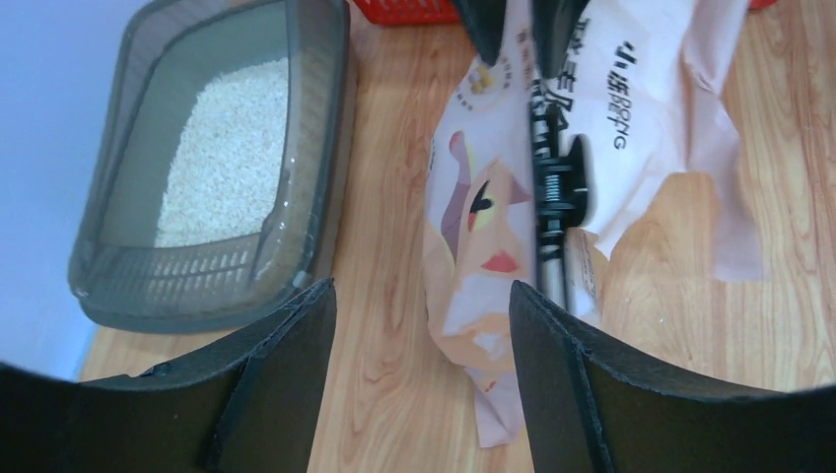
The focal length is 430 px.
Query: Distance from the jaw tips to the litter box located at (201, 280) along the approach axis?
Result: 11cm
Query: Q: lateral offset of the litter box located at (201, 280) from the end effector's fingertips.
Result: left: 18cm
